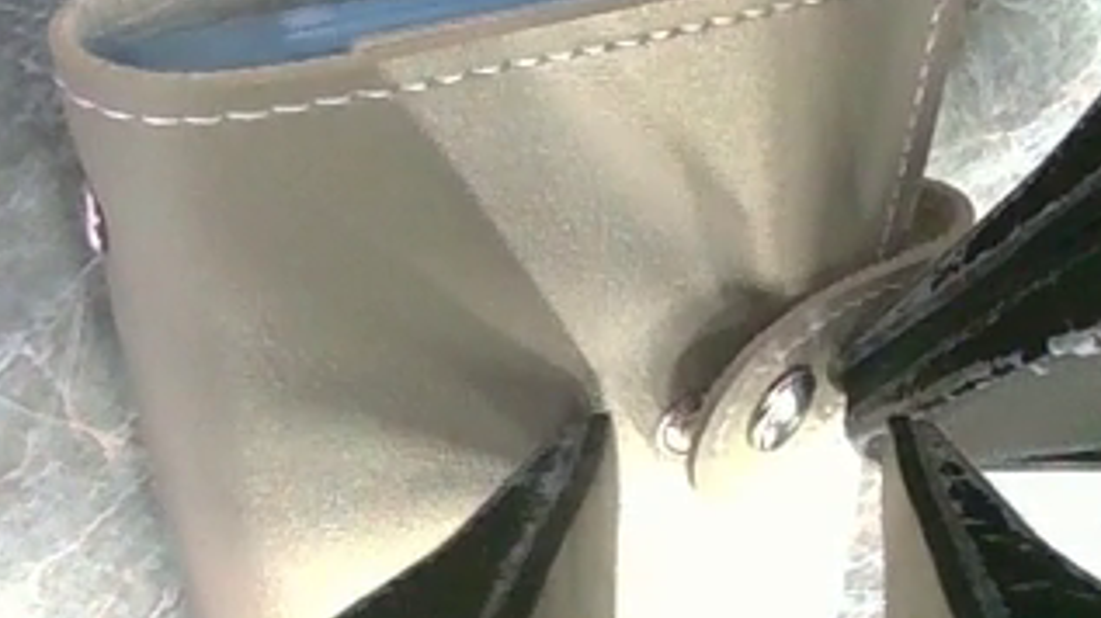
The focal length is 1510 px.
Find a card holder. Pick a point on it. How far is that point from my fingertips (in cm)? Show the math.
Where the fingertips would meet: pixel (747, 446), depth ≈ 14.9 cm
Card holder: pixel (501, 140), depth ≈ 12.5 cm
Ahead = object depth - fingertip depth = 12.5 - 14.9 = -2.4 cm
Right of the fingertips ≈ -2.0 cm
Down from the fingertips ≈ -2.8 cm
Distance = sqrt(ahead^2 + right^2 + down^2) = sqrt((-2.4)^2 + (-2.0)^2 + (-2.8)^2) = 4.2 cm
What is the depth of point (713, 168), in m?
0.137
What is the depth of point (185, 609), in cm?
16.1
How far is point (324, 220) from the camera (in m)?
0.123
